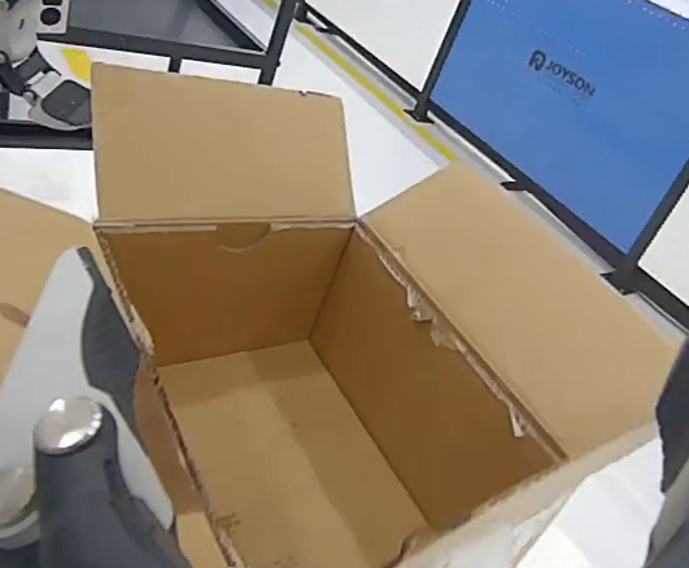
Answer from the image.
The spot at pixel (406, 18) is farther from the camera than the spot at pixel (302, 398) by 2.50 metres.
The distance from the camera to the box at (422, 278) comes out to 0.52 metres.
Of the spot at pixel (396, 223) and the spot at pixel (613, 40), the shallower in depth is the spot at pixel (396, 223).
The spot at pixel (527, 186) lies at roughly 2.63 metres from the camera.
